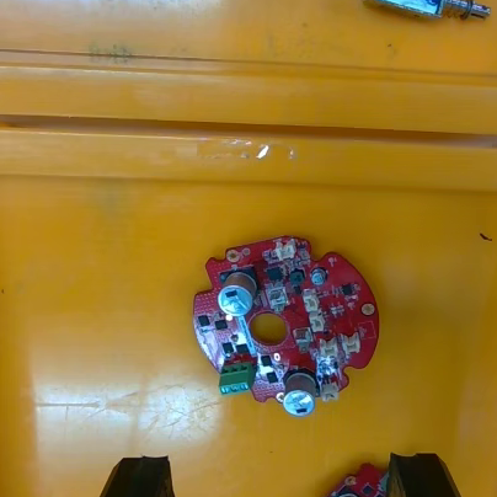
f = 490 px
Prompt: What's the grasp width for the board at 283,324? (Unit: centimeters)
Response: About 9.1 cm

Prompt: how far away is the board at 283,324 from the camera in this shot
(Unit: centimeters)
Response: About 24.4 cm

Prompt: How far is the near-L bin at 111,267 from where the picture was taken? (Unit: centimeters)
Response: About 23.2 cm

